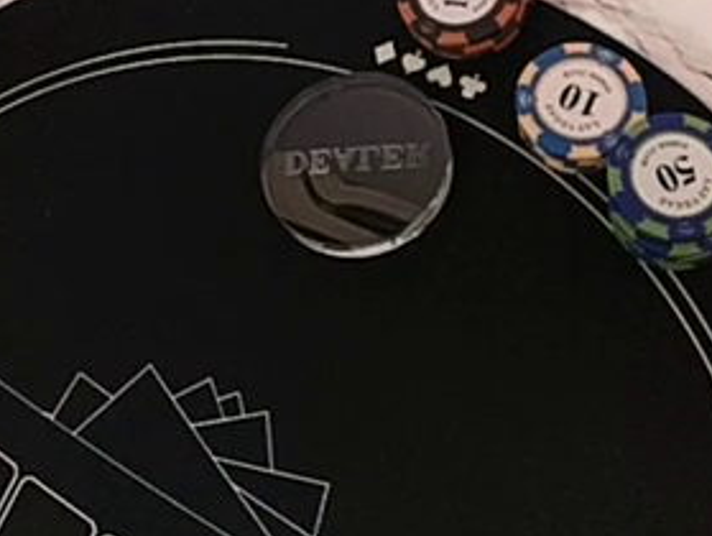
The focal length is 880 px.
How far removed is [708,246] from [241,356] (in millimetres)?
142

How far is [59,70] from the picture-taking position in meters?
0.320

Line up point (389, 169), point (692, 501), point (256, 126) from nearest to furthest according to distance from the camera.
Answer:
point (692, 501) < point (389, 169) < point (256, 126)

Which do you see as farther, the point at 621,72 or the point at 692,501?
the point at 621,72

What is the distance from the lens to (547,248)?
0.259 meters

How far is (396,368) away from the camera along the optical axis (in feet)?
0.842

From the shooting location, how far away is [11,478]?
271 mm

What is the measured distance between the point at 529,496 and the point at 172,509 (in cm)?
10.6

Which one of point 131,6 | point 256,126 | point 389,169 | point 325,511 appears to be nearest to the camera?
point 325,511

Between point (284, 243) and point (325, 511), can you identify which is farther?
point (284, 243)

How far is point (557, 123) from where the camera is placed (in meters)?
0.256

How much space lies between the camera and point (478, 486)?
9.48 inches

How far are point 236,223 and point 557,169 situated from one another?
0.339 ft

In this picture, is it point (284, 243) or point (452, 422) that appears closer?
point (452, 422)

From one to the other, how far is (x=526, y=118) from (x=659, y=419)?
0.318 ft

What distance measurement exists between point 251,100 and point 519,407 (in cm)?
13.6

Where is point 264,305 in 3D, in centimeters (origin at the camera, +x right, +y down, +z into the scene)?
(-2.8, 1.1, 27.2)

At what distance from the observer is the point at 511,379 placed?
249 millimetres

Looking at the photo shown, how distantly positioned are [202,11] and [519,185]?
0.445ft

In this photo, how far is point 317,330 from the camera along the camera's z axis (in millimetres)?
265

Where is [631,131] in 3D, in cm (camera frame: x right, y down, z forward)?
(8.0, -4.0, 24.7)

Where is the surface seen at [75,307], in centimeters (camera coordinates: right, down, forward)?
(-9.4, 1.3, 28.6)

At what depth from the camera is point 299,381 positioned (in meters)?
0.261
